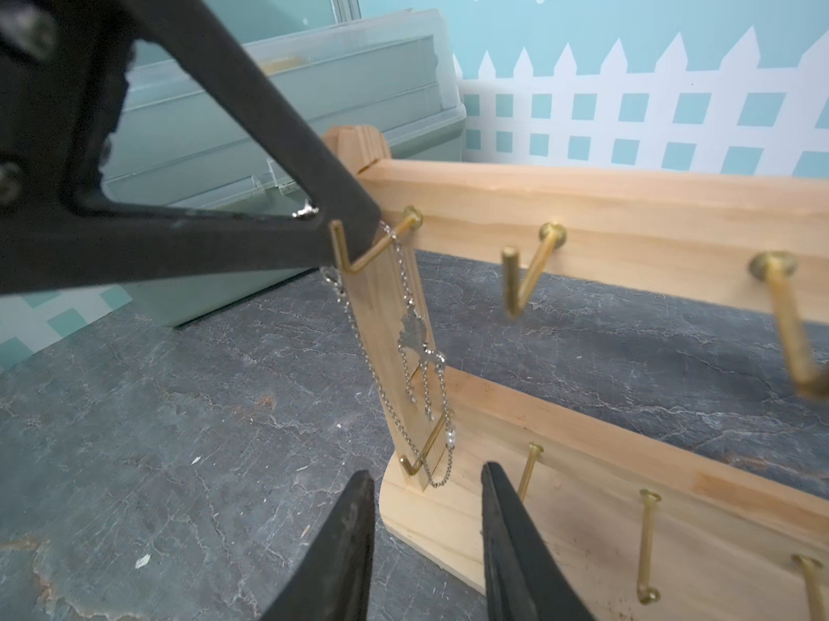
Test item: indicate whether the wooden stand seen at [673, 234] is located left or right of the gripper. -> right
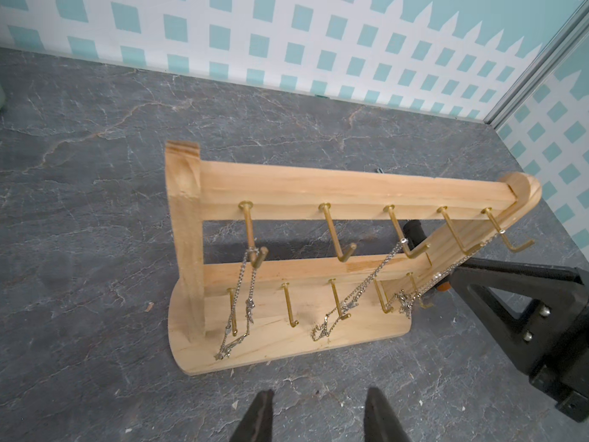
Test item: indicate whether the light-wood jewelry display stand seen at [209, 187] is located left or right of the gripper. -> left
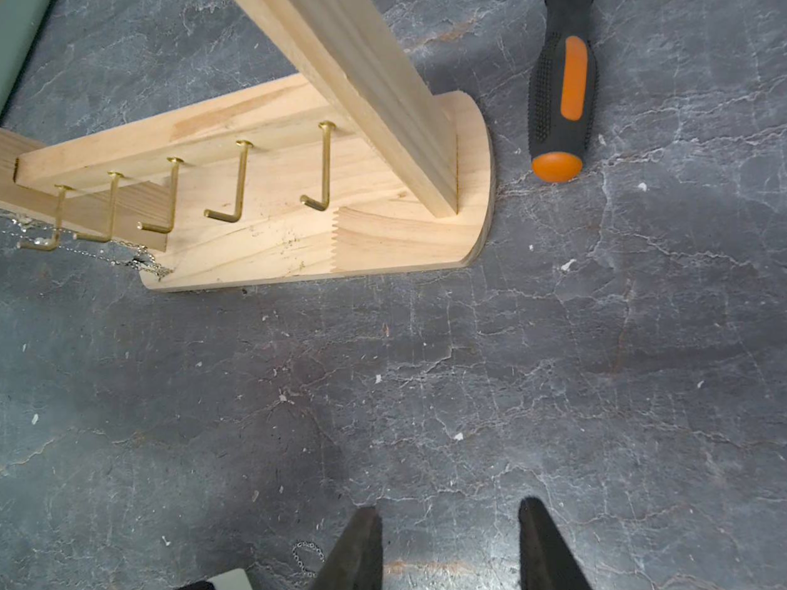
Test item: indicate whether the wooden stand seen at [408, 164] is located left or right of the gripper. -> left
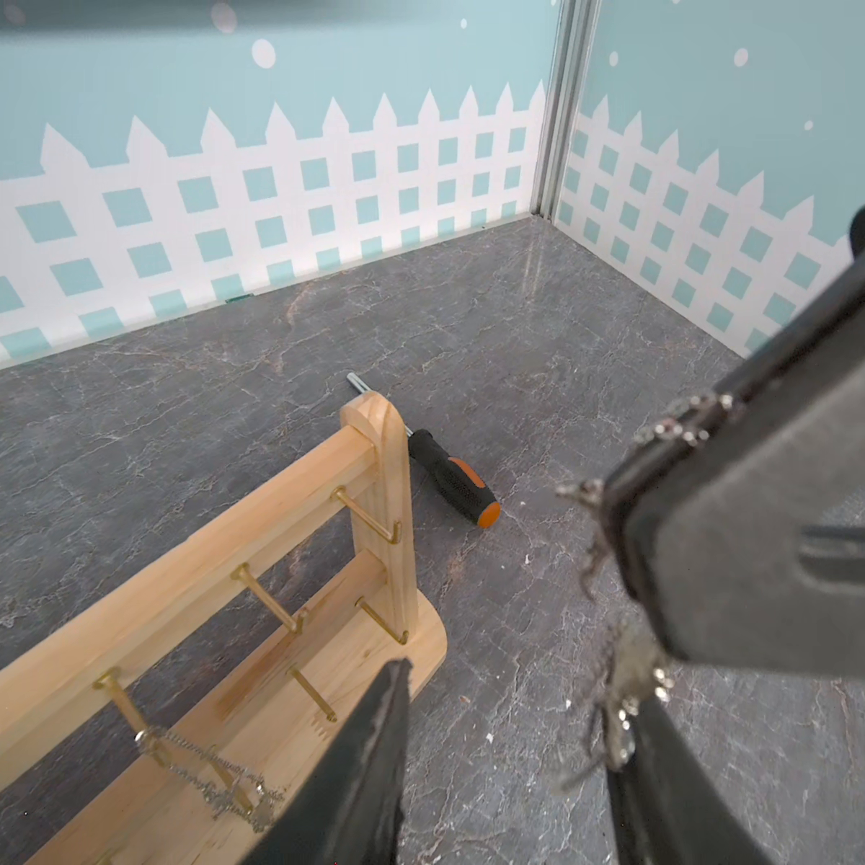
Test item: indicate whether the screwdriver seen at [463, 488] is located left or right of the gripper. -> left
